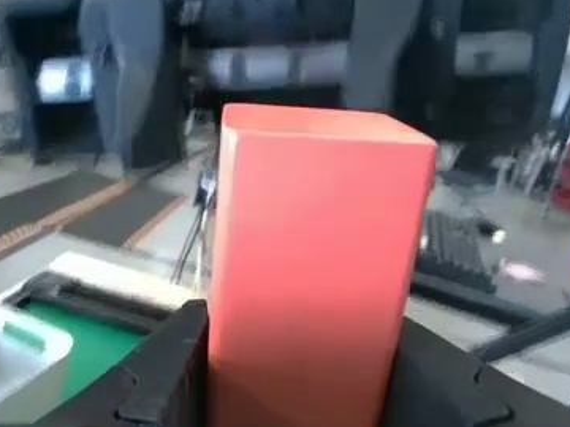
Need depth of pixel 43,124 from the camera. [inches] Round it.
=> 7 inches
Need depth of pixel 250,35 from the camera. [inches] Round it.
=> 7 inches
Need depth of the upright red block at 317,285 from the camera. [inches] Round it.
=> 3 inches
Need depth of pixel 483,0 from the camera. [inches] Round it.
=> 7 inches
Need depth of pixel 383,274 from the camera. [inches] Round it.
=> 3 inches
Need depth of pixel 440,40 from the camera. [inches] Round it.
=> 6 inches
